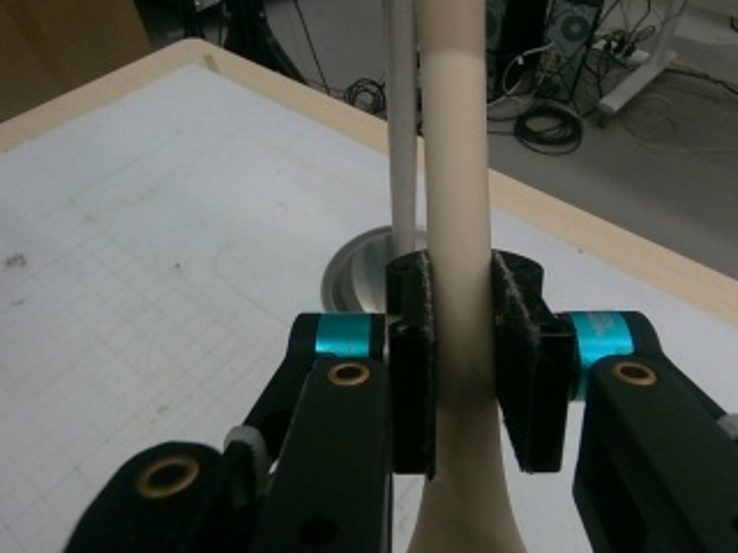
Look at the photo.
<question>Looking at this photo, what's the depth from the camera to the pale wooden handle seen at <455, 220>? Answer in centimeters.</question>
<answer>9.6 cm</answer>
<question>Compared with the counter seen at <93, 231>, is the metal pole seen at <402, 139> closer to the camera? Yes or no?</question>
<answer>yes</answer>
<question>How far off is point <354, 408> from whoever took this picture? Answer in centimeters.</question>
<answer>6.2 cm</answer>
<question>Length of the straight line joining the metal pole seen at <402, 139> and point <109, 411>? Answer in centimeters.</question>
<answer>29.9 cm</answer>
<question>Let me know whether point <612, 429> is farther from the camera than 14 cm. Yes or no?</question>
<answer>no</answer>
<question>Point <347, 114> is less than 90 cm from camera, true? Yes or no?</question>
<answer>yes</answer>
